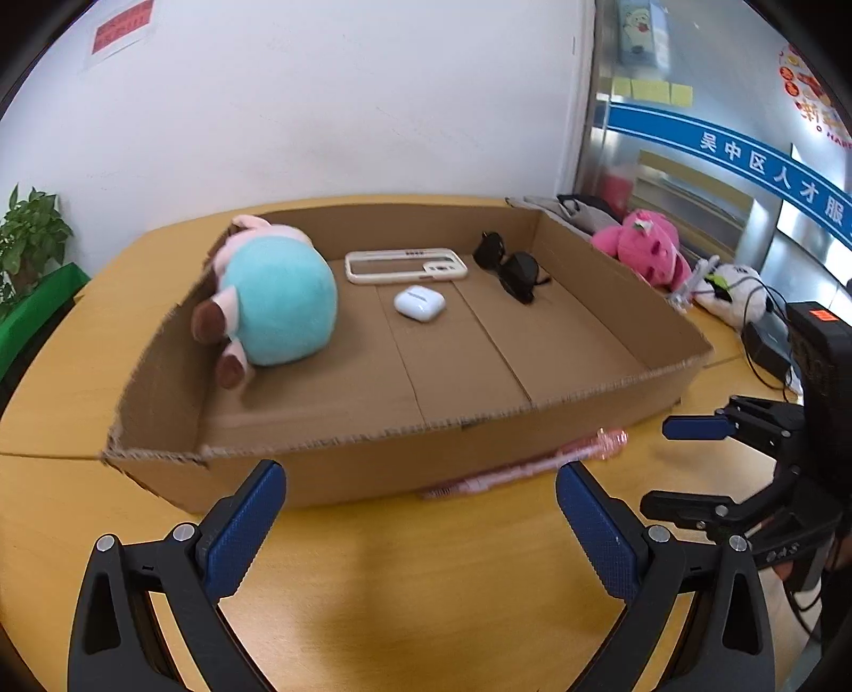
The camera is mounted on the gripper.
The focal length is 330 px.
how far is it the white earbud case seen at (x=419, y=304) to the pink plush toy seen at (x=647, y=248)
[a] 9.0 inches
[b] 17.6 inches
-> [b] 17.6 inches
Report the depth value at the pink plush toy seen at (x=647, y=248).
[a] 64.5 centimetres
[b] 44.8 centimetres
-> [b] 44.8 centimetres
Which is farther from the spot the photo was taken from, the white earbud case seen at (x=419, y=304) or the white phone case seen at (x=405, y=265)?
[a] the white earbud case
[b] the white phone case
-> [b] the white phone case
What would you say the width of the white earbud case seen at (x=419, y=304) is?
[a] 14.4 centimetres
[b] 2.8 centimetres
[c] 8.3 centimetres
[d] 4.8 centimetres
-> [d] 4.8 centimetres
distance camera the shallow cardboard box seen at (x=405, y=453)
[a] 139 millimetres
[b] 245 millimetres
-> [a] 139 millimetres
